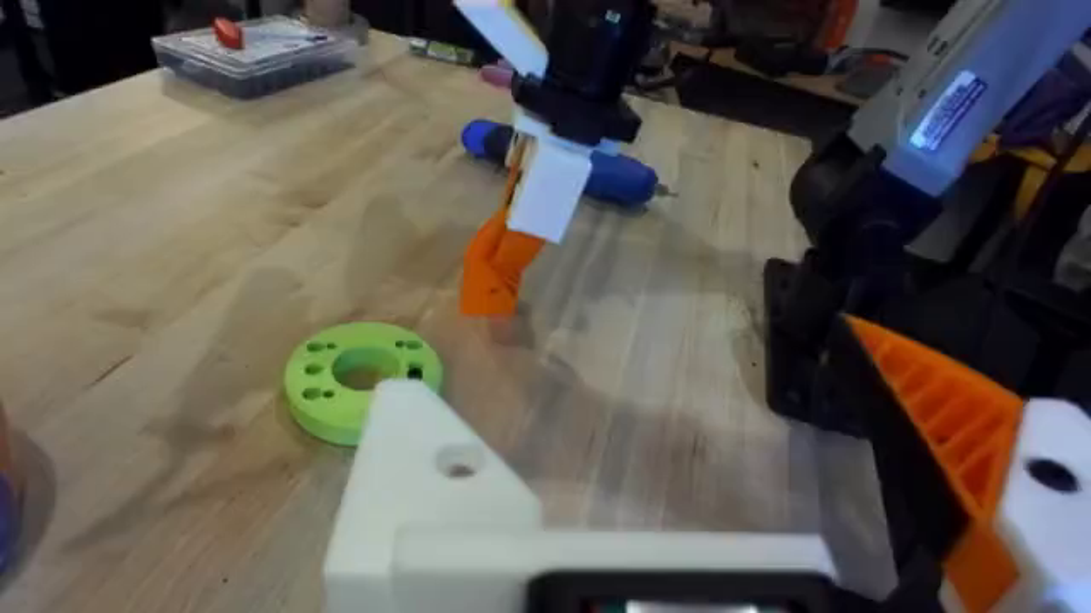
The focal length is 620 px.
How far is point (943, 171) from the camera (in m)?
0.373
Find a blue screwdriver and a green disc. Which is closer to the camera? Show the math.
Blue screwdriver: at (623, 184), depth ≈ 60.1 cm
Green disc: at (358, 355), depth ≈ 37.9 cm
Comparison: 37.9 < 60.1
Answer: green disc
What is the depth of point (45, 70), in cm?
229.9
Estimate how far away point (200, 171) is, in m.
0.546
